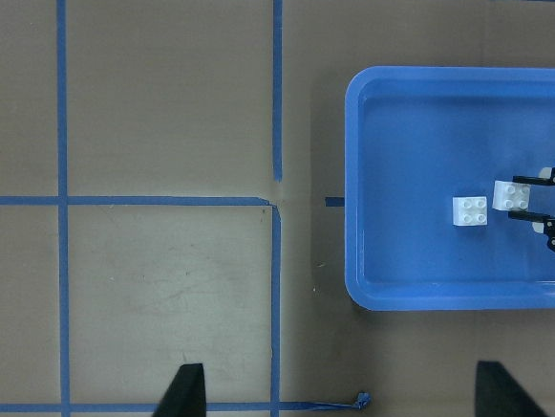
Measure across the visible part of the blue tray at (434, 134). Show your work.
Real span ≈ 25.7 cm
Edge pixels: (478, 68), (478, 308)
Span in the image = 308 - 68 = 240 px
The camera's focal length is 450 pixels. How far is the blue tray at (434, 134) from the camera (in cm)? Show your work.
Distance from the camera = focal length * real span / span in the image = 450 * 25.7 / 240 = 48.2 cm
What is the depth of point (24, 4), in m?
0.468
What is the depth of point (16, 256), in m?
0.498
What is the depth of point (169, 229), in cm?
50.2
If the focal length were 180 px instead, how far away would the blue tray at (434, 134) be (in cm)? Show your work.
Distance from the camera = focal length * real span / span in the image = 180 * 25.7 / 240 = 19.3 cm
